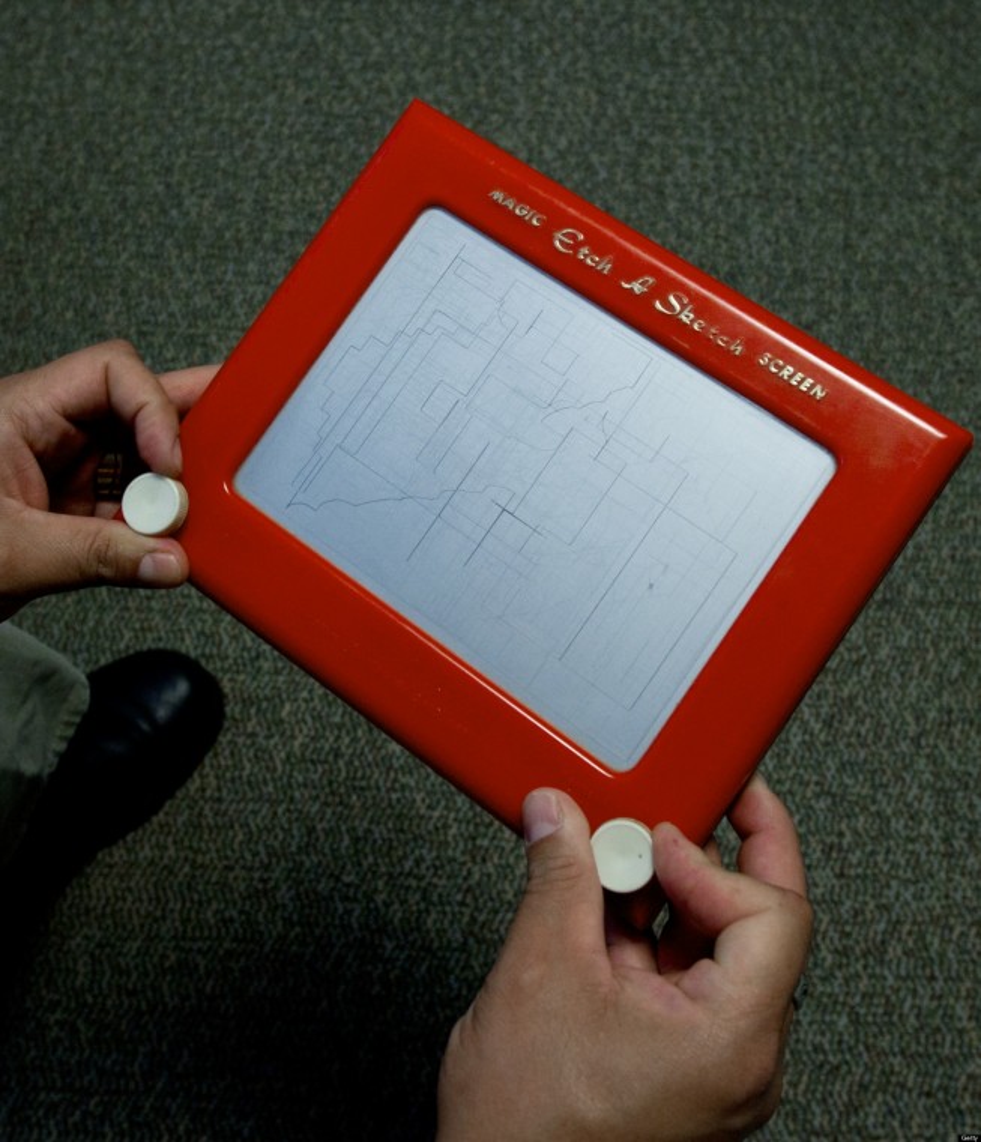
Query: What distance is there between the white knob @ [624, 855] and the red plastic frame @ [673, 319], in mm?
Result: 200 millimetres.
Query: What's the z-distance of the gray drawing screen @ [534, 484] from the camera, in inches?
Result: 21.1 inches.
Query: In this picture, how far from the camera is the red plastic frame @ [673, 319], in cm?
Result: 53.7 centimetres.
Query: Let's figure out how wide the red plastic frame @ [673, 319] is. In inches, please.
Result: 9.9 inches.
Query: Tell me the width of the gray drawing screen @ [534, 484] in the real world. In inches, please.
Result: 7.3 inches.
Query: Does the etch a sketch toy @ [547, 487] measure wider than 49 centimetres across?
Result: No.
